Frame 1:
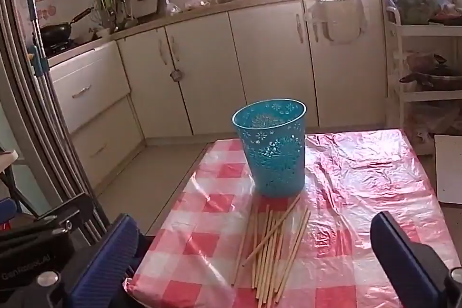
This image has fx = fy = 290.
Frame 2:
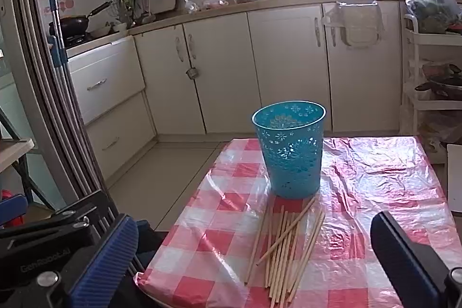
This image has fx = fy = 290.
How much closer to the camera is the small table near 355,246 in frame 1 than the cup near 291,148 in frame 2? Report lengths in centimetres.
9.1 centimeters.
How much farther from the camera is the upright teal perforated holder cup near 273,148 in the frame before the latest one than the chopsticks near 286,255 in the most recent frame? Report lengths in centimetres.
7.2 centimeters.
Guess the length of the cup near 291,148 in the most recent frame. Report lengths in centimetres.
19.6 centimeters.
